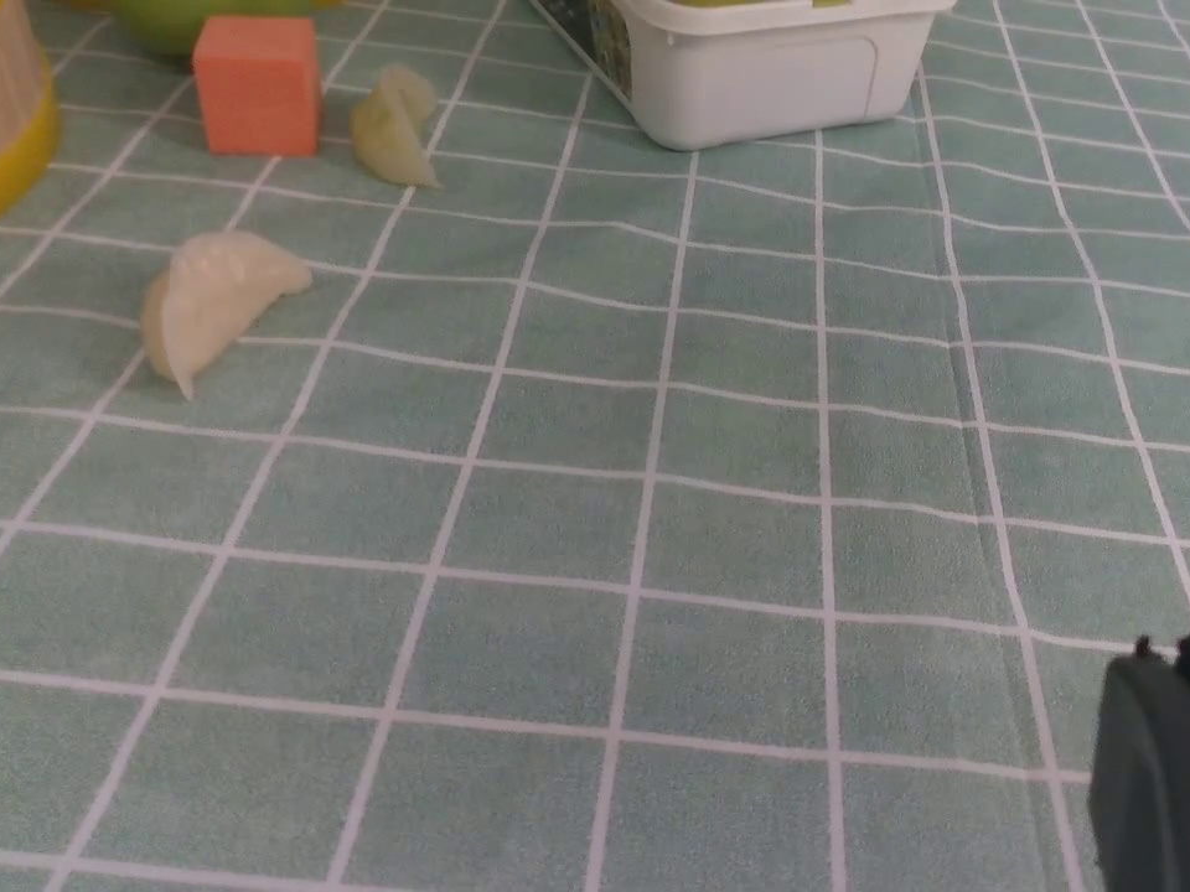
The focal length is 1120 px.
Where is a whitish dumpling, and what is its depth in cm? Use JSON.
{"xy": [216, 305], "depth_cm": 30.9}
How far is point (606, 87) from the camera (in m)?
0.461
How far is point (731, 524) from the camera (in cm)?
29.1
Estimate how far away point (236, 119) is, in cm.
38.5
